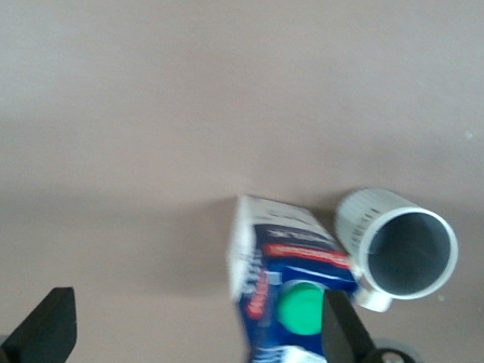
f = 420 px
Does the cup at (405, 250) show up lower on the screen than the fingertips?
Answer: No.
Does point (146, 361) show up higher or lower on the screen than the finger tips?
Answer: Lower.
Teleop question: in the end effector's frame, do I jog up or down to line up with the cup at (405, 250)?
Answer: Down.
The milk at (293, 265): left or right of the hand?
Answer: Right.
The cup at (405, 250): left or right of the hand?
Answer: Right.
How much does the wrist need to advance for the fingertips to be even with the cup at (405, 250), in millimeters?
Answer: 258 mm.
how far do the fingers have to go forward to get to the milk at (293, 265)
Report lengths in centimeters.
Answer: 9.8 cm.
